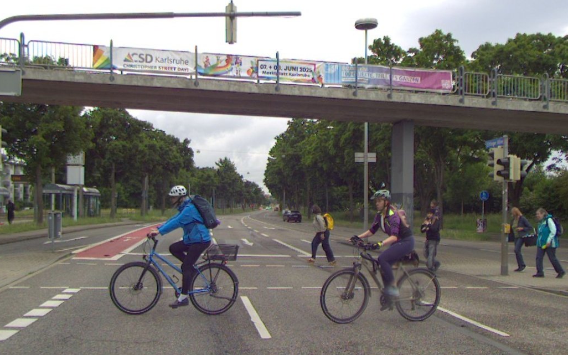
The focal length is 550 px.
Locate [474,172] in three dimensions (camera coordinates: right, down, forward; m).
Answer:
(18.51, -0.42, 54.49)

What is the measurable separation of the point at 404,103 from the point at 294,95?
4.33 metres

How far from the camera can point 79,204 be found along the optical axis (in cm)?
4660

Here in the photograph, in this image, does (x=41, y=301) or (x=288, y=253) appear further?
(x=288, y=253)

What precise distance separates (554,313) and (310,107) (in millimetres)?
13856

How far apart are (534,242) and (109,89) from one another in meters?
14.2

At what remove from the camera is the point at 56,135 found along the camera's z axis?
105 ft

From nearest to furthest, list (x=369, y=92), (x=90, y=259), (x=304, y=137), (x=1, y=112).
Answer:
(x=90, y=259)
(x=369, y=92)
(x=1, y=112)
(x=304, y=137)

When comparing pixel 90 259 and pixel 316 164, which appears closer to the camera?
pixel 90 259

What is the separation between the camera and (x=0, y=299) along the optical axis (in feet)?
25.8

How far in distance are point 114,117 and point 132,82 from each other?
29937mm

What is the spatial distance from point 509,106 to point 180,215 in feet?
56.7

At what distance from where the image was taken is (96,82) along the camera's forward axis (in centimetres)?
1859

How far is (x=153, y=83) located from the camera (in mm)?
18783

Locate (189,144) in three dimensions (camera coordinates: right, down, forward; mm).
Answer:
(-12063, -3994, 68663)

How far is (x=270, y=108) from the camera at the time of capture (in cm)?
2086

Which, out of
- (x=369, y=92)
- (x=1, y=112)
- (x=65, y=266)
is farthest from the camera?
(x=1, y=112)

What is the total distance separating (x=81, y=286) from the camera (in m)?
9.34

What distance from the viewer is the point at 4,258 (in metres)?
13.2

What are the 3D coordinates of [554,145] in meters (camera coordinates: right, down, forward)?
(14.78, -1.64, 30.86)

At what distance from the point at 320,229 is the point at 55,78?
10.2 metres

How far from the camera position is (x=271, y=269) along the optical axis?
12.5 meters

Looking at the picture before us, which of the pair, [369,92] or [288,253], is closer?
[288,253]
